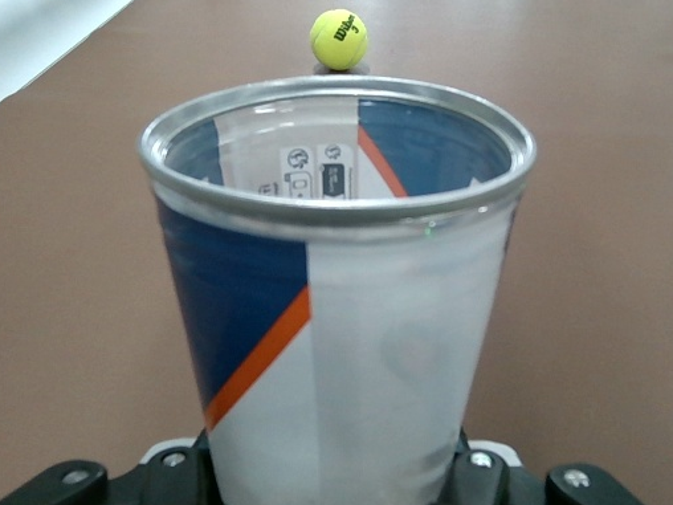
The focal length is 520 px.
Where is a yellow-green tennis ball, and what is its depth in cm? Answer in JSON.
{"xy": [338, 31], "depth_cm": 57.6}
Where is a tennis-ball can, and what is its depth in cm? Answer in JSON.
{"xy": [335, 210], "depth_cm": 7.4}
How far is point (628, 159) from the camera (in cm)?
48.0
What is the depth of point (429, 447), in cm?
10.7
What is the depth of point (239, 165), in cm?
12.1
